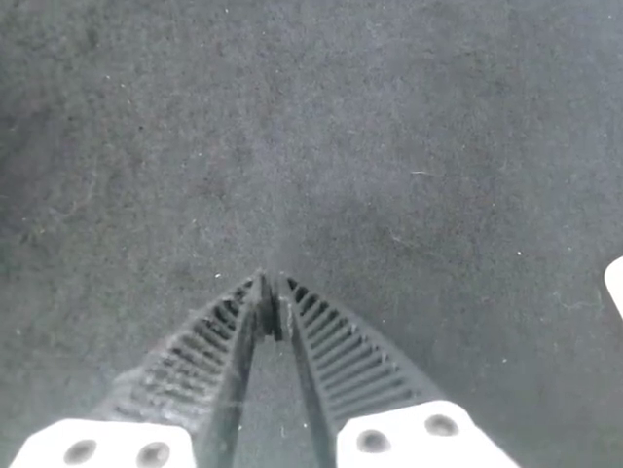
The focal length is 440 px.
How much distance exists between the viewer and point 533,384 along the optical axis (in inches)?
6.23

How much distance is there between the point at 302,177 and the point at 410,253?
0.048 m

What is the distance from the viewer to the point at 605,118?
17.3cm

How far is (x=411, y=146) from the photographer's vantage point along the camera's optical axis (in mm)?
165

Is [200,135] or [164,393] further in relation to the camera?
[200,135]

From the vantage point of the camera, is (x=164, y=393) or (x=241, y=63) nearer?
(x=164, y=393)

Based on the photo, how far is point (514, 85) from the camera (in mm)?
171

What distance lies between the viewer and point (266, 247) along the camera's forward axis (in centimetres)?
15.5

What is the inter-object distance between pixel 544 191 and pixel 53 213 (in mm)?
176

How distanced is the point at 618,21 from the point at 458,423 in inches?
7.22

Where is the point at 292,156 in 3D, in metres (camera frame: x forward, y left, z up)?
(0.160, 0.005, 0.026)

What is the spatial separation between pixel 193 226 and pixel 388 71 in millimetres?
92

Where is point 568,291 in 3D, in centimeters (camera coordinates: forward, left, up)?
(16.3, -9.6, -2.3)

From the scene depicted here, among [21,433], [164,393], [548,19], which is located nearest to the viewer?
[164,393]

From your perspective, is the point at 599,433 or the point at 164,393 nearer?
the point at 164,393

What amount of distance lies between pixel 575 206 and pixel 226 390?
5.75 inches

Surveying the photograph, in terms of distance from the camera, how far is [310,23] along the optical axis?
0.166 m

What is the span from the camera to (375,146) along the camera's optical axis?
0.536ft

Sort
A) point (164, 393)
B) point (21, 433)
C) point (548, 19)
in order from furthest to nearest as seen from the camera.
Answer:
point (548, 19) > point (21, 433) > point (164, 393)

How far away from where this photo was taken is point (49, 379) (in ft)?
0.473

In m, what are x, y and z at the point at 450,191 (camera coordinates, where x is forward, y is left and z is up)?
(0.164, -0.053, 0.013)

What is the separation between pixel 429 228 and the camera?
0.162 meters
